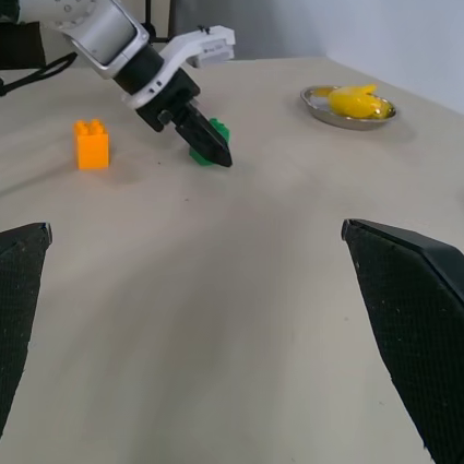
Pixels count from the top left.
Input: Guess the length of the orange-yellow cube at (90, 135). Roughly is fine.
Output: 2 inches, roughly.
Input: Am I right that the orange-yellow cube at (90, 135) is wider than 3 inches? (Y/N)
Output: N.
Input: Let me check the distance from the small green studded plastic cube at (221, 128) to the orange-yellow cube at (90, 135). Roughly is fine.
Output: About 5 inches.
